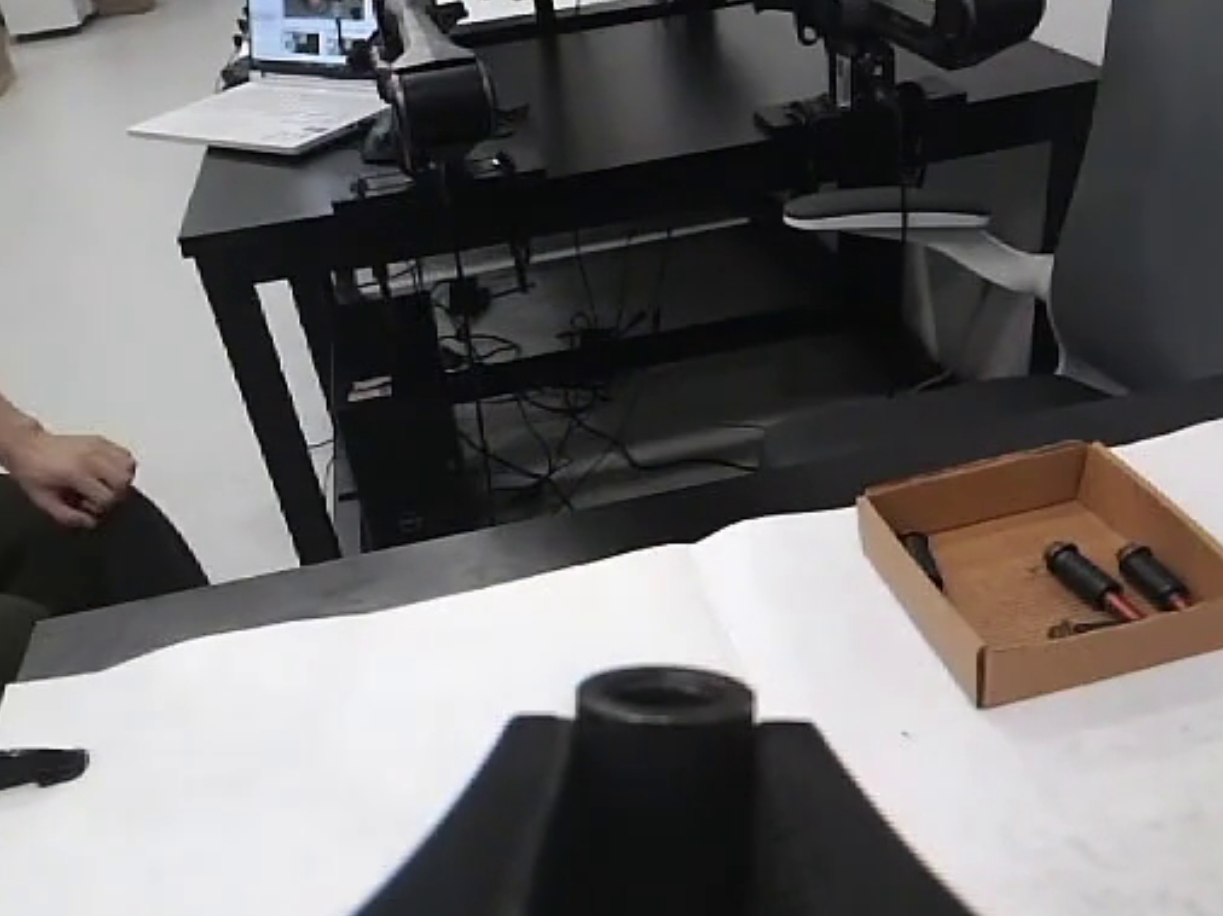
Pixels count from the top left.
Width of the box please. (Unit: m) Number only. 0.167
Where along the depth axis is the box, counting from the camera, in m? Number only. 0.596
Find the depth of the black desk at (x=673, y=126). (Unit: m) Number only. 1.550
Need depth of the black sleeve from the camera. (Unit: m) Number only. 0.107
